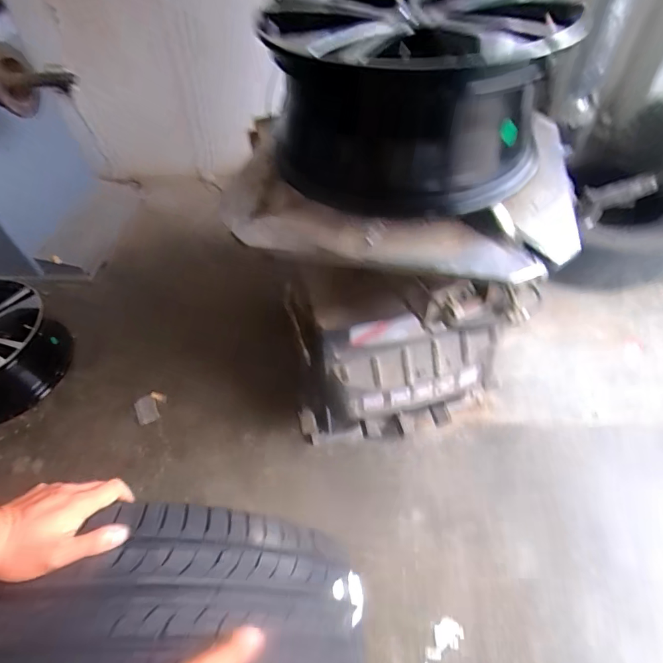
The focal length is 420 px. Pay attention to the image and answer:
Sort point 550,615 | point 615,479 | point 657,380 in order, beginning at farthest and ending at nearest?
point 657,380 > point 615,479 > point 550,615

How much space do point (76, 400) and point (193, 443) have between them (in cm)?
40.7

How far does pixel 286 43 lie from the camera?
1.643ft

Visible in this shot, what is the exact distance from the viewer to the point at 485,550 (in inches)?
37.57

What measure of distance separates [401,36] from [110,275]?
1401 mm

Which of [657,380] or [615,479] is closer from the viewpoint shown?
[615,479]

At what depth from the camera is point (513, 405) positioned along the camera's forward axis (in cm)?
116.7

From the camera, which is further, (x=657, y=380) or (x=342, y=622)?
(x=657, y=380)

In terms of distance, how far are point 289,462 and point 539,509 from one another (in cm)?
61.6

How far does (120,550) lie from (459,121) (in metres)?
0.61

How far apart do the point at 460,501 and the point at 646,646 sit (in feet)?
1.35

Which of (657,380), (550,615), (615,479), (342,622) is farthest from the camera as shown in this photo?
(657,380)

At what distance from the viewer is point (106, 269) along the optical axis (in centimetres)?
159.9

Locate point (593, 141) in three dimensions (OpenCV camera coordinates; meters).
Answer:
(1.028, -0.748, 1.651)

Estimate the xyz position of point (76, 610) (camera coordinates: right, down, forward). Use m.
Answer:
(-0.235, 0.257, 0.385)

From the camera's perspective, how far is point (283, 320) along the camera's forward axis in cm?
146.7

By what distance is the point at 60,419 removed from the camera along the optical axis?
1.20m

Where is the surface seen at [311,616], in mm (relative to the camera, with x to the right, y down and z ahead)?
(-23, 327, 482)

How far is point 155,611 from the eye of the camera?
1.307ft

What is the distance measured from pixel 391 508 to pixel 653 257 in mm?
1059

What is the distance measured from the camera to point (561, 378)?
1.20m

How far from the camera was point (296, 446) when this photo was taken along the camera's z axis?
43.48 inches

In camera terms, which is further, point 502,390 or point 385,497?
point 502,390
